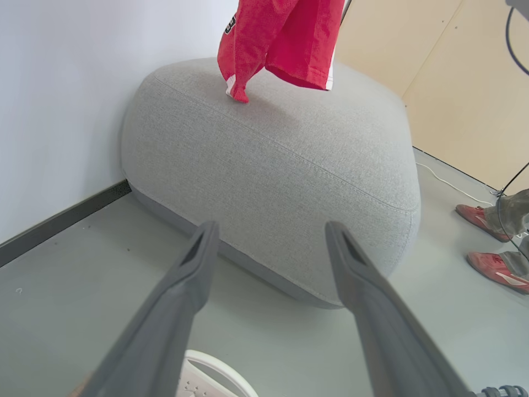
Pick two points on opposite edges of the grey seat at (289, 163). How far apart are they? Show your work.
Real size ≈ 53.0 cm
Edges: (145, 78), (414, 236)
Size in the image = √((414 - 145)² + (236 - 78)²) = 312 px
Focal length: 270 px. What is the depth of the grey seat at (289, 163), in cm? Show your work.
Distance = focal length × real size / size in the image = 270 × 53.0 / 312 = 45.9 cm
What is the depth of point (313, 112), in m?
0.490
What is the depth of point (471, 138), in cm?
172.7
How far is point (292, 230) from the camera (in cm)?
45.1
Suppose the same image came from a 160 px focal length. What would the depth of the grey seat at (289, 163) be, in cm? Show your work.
Distance = focal length × real size / size in the image = 160 × 53.0 / 312 = 27.2 cm
